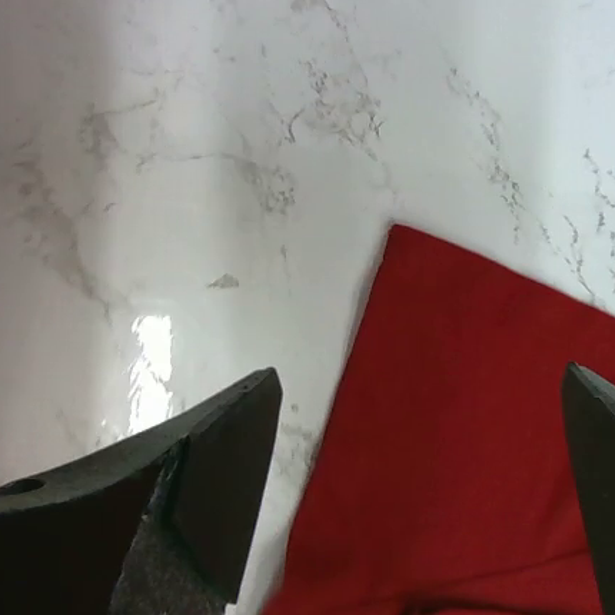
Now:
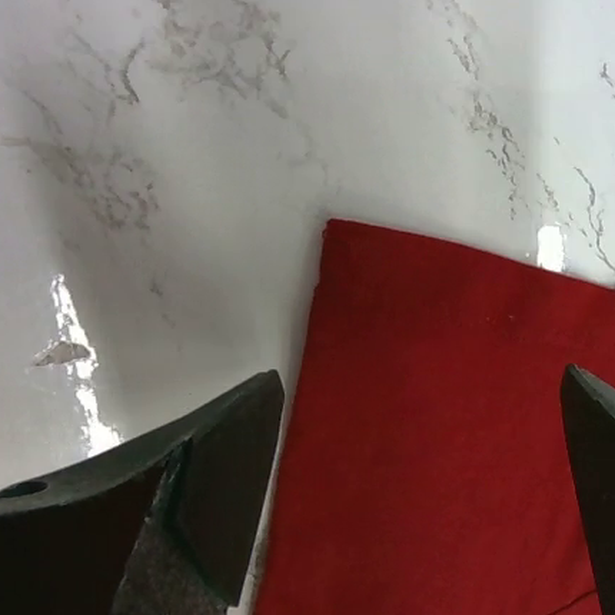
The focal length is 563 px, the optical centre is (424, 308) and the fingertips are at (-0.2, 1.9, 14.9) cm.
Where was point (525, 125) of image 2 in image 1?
[529, 182]
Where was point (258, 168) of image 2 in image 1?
[355, 187]
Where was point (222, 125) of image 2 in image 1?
[338, 159]
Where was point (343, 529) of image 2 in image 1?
[373, 449]
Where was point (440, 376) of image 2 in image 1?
[457, 345]
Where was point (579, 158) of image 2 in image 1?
[567, 209]
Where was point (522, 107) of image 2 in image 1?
[527, 171]
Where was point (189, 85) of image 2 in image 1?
[323, 135]
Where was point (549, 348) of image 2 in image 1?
[539, 341]
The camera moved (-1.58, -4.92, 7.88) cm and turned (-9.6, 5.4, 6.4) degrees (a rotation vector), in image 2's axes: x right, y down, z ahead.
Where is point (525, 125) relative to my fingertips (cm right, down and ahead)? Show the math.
Same point in image 1: (529, 182)
Lens distortion: small
Corrected for the turn = (529, 182) rotated by (9.6, -5.4, -6.4) degrees = (458, 72)
Parallax in x = 458 - 525 = -67 px
Pixels from centre = 458 - 424 = 34 px
Depth = (focal length * move right - pixels from centre * move ahead) / parallax = (563 * (-1.58) - 34 * 7.88) / (-67) = (-889.54 - 267.92) / (-67) = -1157.46 / (-67) = 17.3 cm
Right of the camera = (x - centre x) * depth / focal length = (525 - 424) * 17.3 / 563 = 3.1 cm
Down from the camera = (y - centre y) * depth / focal length = (125 - 308) * 17.3 / 563 = -5.6 cm
From the fingertips = (right, down, depth) - fingertips = (3.1, -5.6, 17.3) - (-0.2, 1.9, 14.9) = (3.3, -7.5, 2.4) cm
If I closed now, would that point be between the fingertips? no
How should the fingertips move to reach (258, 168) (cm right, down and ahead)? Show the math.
Same point in image 1: (355, 187)
Lens distortion: small
Corrected for the turn = (355, 187) rotated by (9.6, -5.4, -6.4) degrees = (276, 93)
Parallax in y = 93 - 168 = -75 px
Pixels from centre = 93 - 308 = -215 px
Depth = (focal length * move down - pixels from centre * move ahead) / parallax = (563 * (-4.92) - (-215) * 7.88) / (-75) = (-2769.96 - (-1694.2)) / (-75) = -1075.76 / (-75) = 14.3 cm
Right of the camera = (x - centre x) * depth / focal length = (258 - 424) * 14.3 / 563 = -4.2 cm
Down from the camera = (y - centre y) * depth / focal length = (168 - 308) * 14.3 / 563 = -3.6 cm
From the fingertips = (right, down, depth) - fingertips = (-4.2, -3.6, 14.3) - (-0.2, 1.9, 14.9) = (-4.0, -5.5, -0.6) cm
If I closed now, would that point be between the fingertips? no
